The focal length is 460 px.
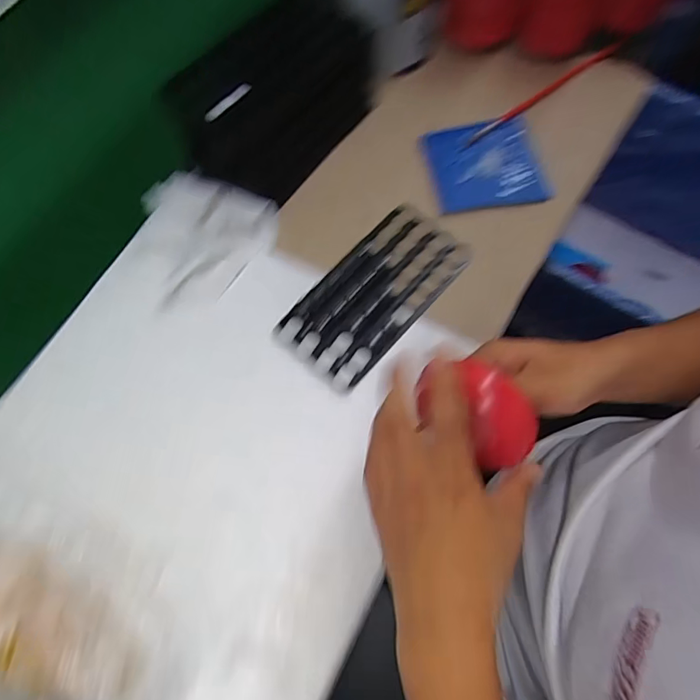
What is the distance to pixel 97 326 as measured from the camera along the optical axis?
1.377 ft

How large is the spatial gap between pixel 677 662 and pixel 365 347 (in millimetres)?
298

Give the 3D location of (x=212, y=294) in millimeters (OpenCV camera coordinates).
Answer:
(-134, -54, 451)

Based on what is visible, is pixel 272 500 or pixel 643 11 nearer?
pixel 272 500

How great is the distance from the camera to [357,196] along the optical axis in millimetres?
554

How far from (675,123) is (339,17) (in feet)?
2.00

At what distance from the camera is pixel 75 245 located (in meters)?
0.66

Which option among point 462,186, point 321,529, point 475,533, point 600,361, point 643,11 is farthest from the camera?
point 643,11

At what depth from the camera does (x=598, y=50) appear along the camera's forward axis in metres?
0.56

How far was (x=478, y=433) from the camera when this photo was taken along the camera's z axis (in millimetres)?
292

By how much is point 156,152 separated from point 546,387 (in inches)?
21.07

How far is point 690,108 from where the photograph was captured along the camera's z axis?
72.3 centimetres

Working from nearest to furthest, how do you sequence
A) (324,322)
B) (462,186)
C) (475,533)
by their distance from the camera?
(475,533) → (324,322) → (462,186)

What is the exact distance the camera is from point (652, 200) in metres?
0.86

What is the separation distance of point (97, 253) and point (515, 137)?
1.908ft

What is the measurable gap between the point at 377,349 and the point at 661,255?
784 millimetres

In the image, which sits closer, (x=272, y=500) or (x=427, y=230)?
(x=272, y=500)

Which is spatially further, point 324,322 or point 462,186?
point 462,186

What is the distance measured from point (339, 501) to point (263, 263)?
239 millimetres

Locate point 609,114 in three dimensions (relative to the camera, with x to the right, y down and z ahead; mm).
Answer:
(290, -262, 517)

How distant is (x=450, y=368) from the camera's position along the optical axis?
311 millimetres

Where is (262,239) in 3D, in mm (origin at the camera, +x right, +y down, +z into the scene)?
(-88, -111, 465)

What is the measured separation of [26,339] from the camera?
728 millimetres
